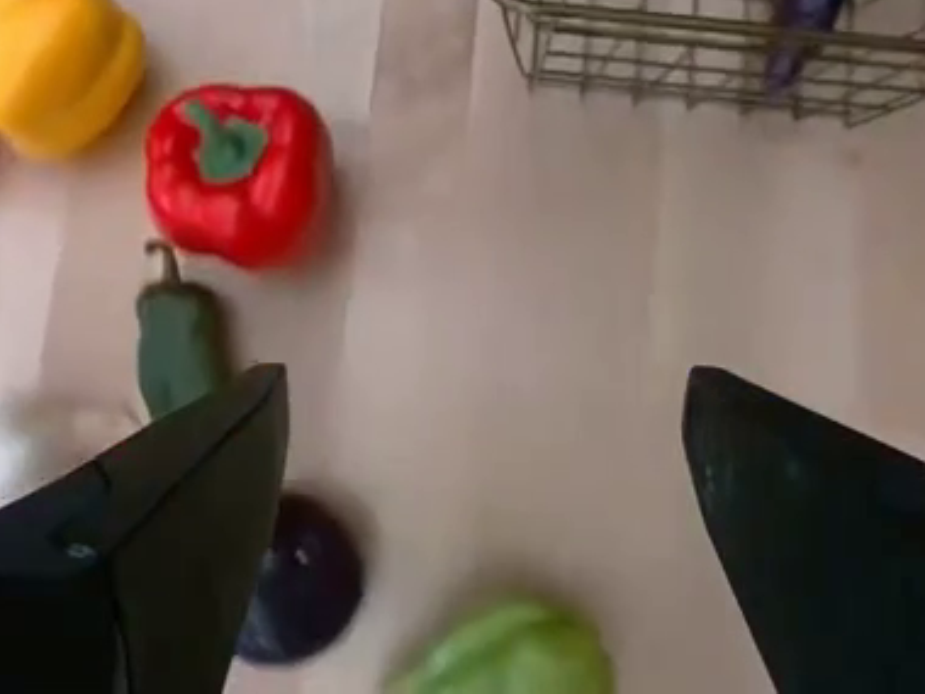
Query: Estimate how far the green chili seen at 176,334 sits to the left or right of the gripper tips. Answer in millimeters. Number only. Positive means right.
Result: -114
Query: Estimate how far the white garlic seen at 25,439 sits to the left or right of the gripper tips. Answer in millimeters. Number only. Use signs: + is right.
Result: -172
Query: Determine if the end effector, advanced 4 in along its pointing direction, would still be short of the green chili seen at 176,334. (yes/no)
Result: Yes
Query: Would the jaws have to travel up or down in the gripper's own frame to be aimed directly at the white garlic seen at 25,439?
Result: down
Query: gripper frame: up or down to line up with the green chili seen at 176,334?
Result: down
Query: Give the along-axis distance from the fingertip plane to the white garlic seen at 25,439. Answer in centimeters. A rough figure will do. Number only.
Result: 18
